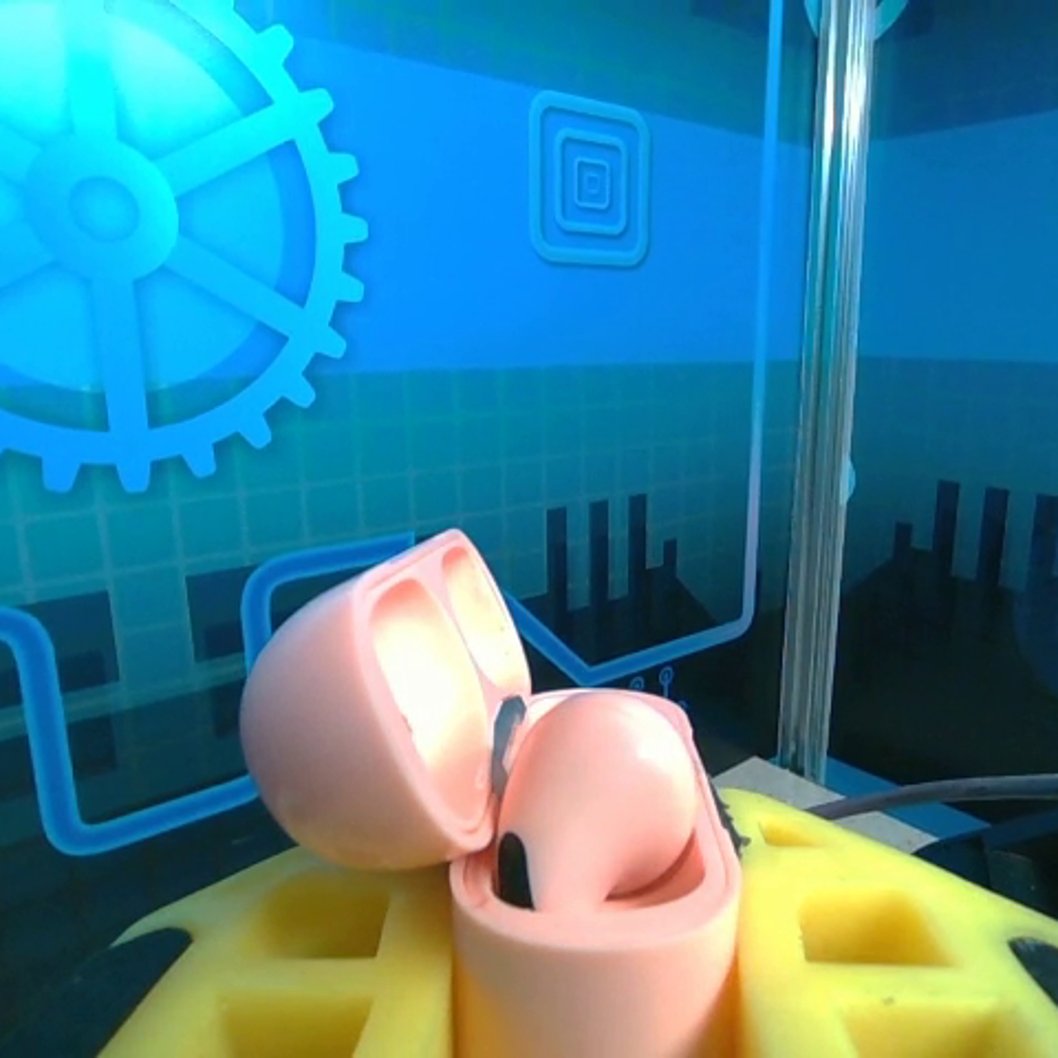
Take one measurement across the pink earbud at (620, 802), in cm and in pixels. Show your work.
Real span ≈ 1.5 cm
Endpoints: (501, 802), (697, 802)
Apparent span = 697 - 501 = 196 px
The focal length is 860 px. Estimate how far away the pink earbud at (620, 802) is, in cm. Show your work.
Depth = focal length * real span / apparent span = 860 * 1.5 / 196 = 6.6 cm
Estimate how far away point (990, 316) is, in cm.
71.2
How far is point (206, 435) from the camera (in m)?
0.485
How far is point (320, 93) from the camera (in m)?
0.497
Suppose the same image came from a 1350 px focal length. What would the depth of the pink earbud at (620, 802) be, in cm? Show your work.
Depth = focal length * real span / apparent span = 1350 * 1.5 / 196 = 10.3 cm
